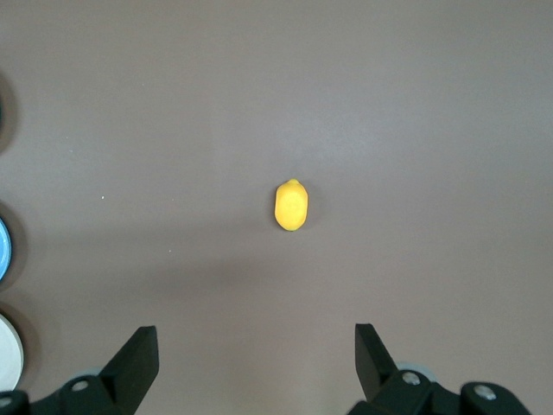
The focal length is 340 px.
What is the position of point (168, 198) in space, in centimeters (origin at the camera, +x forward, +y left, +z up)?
(62.6, 20.7, 2.0)

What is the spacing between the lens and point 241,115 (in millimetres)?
608

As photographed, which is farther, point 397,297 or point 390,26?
point 397,297

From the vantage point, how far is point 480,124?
607 mm

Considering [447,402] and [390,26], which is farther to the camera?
[390,26]

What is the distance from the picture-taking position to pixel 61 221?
0.63 m

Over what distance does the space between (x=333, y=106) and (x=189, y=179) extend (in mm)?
295

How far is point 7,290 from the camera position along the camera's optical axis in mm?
647

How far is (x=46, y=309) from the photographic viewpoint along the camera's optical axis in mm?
652

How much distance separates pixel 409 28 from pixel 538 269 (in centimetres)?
51.4

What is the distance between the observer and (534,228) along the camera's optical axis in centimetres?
62.9

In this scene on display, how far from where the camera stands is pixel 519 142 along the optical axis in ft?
2.00

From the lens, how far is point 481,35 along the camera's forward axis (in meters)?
0.59

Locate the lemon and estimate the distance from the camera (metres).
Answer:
[291, 206], 0.569 metres

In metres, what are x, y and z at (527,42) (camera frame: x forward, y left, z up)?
(0.591, -0.443, 0.296)

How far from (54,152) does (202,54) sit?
0.33 meters

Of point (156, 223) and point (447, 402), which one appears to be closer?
point (447, 402)

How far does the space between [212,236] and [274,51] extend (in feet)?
1.17
